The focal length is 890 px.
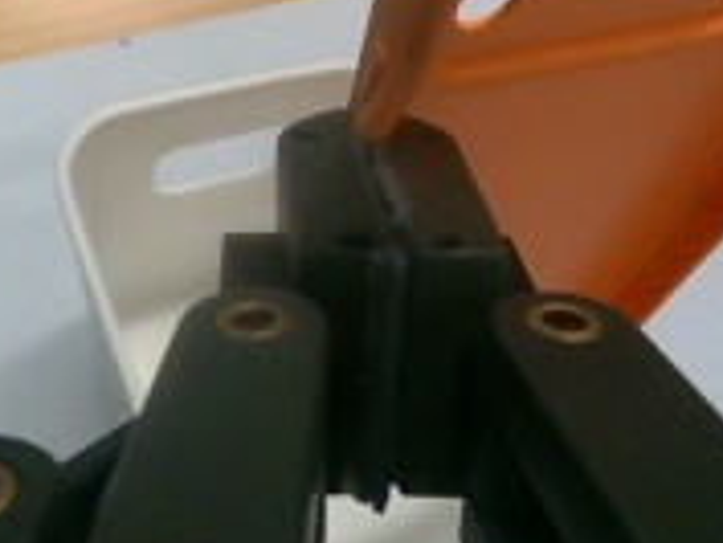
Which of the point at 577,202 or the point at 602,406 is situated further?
the point at 577,202

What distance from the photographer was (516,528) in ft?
0.265

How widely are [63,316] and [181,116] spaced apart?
9.6 cm

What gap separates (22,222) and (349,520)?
147mm

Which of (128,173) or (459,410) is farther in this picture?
(128,173)

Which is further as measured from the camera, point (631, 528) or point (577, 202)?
point (577, 202)

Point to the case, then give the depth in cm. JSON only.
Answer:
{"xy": [659, 83], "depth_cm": 13.8}

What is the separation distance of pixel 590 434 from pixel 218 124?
0.601 feet

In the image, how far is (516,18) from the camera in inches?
4.36

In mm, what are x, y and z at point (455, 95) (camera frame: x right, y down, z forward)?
(12, -23, 118)

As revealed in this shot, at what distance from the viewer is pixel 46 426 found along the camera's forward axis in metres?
0.266

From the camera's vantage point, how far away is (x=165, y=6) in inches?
14.84

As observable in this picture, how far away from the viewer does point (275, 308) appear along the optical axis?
0.273ft

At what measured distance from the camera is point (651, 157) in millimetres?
156

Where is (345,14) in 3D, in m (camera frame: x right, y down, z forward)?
(-0.008, -0.107, 0.368)

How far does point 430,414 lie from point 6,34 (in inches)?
12.71

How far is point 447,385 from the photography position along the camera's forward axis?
0.090 meters

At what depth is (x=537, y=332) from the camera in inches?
3.14
